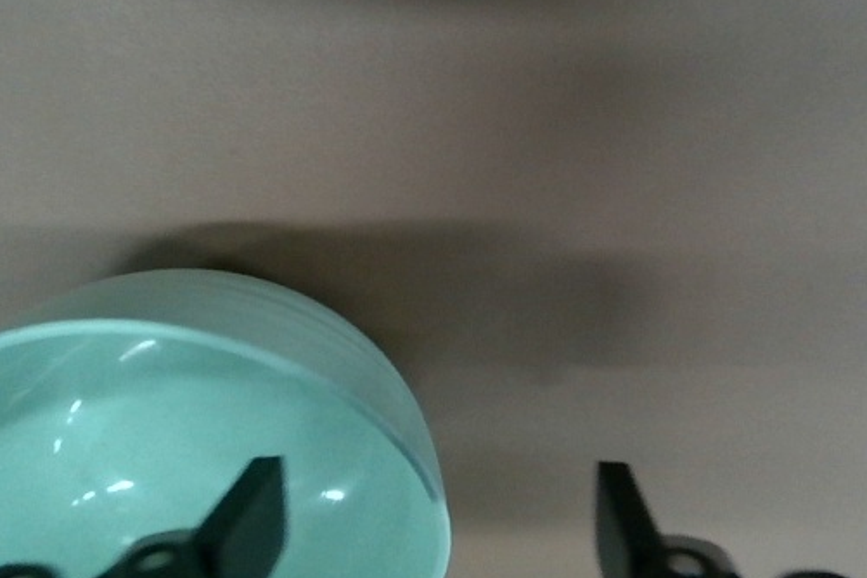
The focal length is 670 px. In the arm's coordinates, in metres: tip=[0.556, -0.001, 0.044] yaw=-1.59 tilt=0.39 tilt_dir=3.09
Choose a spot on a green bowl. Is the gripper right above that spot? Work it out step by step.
Green bowl: pixel (94, 426)
Going straight down, the gripper lands at: (444, 487)
Error right in the image ≈ -0.110 m
Error up in the image ≈ -0.016 m, ignoring height (the point only appears above the landing spot because of the viewpoint)
Image right, in the arm's axes = (cos(yaw), sin(yaw)) = (cos(-1.59), sin(-1.59)) = (-0.019, -1.000)
Image up, in the arm's axes = (-sin(yaw), cos(yaw)) = (1.000, -0.019)
Move = error right × image right + error up × image up = -0.110 × (-0.019, -1.000) + (-0.016) × (1.000, -0.019) = (-0.014, 0.110) m
Target = tip + move = (0.556, -0.001) + (-0.014, 0.110) = (0.542, 0.109) m
Length of the move = √((-0.014)² + 0.110²) = 0.111 m
Lined up (within 0.02 m)? 0.111 ≥ 0.02, so no
